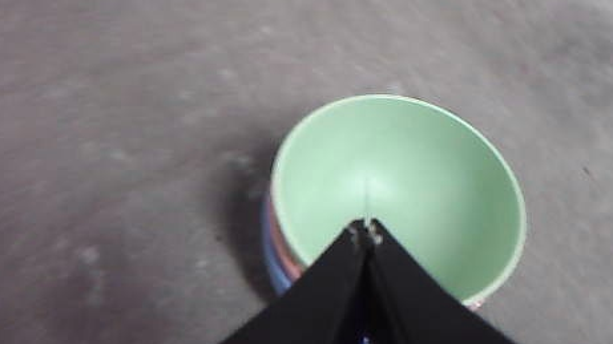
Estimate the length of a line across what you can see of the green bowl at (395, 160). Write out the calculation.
Physical size ≈ 15.4 cm
Edge pixels: (276, 162), (524, 221)
Apparent size = √((524 - 276)² + (221 - 162)²) = 255 px
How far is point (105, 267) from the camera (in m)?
0.391
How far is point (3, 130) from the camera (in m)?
0.433
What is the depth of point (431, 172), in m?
0.428
